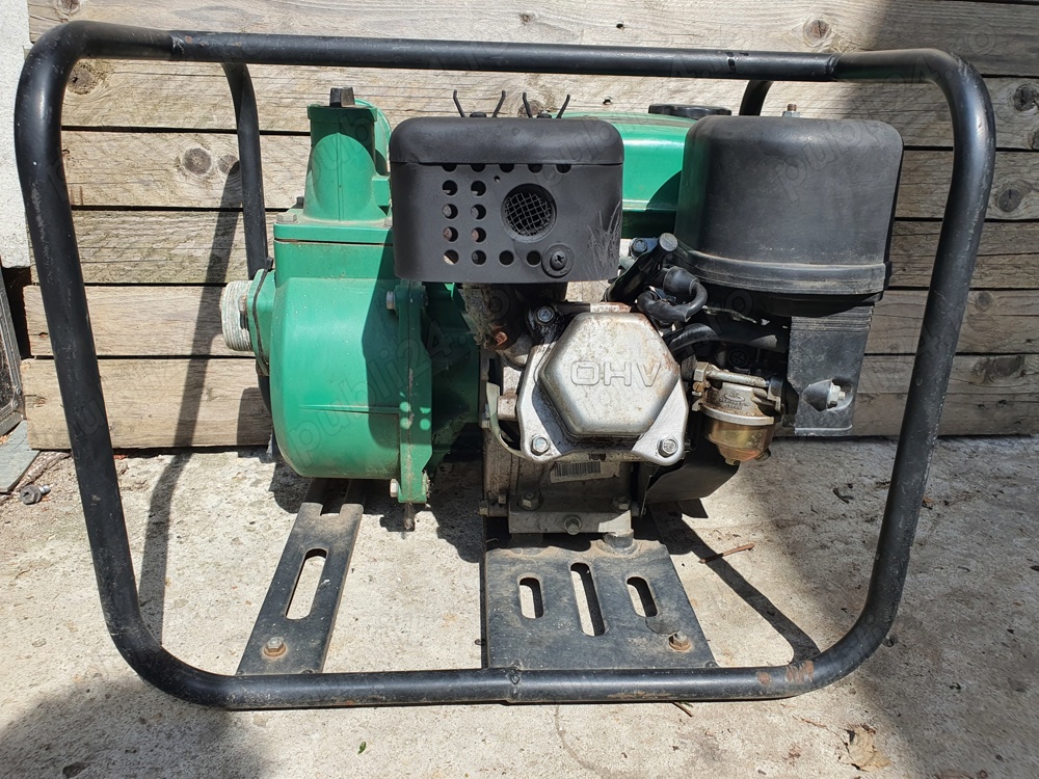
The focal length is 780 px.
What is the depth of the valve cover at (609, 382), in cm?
52.7
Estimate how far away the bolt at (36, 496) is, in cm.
75.6
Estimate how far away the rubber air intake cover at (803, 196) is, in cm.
53.3
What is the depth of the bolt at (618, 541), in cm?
62.9
